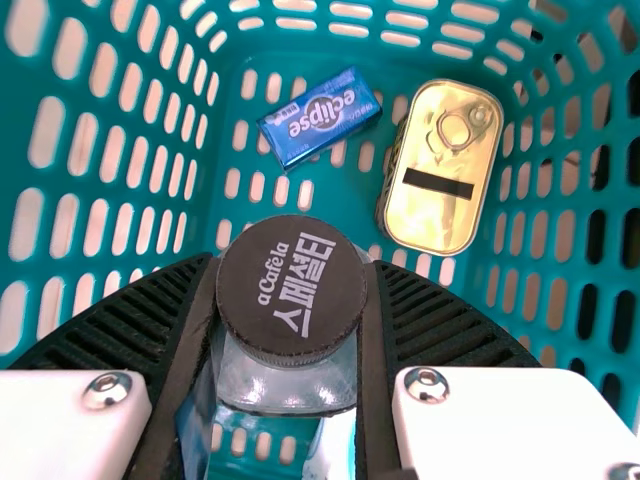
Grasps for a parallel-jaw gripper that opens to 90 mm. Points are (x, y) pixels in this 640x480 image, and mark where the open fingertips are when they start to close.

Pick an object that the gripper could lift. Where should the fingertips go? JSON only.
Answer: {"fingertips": [[297, 85], [341, 161]]}

